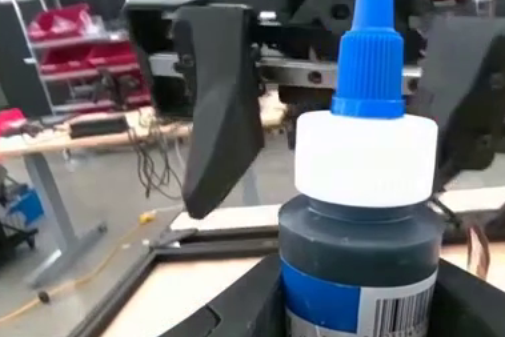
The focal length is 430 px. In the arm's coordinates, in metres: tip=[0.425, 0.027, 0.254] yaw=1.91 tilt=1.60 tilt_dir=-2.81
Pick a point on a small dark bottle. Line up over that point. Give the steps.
Small dark bottle: pixel (359, 223)
Spot straight below the gripper: below the image
Offset right in the image ≈ 0.001 m
Offset up in the image ≈ -0.019 m (measured parallel to the ground, though from here the point appears above the landing spot)
Image right, in the arm's axes = (cos(yaw), sin(yaw)) = (cos(1.91), sin(1.91)) = (-0.333, 0.943)
Image up, in the arm's axes = (-sin(yaw), cos(yaw)) = (-0.943, -0.333)
Move = offset right × image right + offset up × image up = 0.001 × (-0.333, 0.943) + (-0.019) × (-0.943, -0.333) = (0.018, 0.007) m
Target = tip + move = (0.425, 0.027) + (0.018, 0.007) = (0.443, 0.034) m
Distance to move = √(0.018² + 0.007²) = 0.019 m
Lined up to begin with (within 0.02 m)? 0.019 < 0.02, so yes
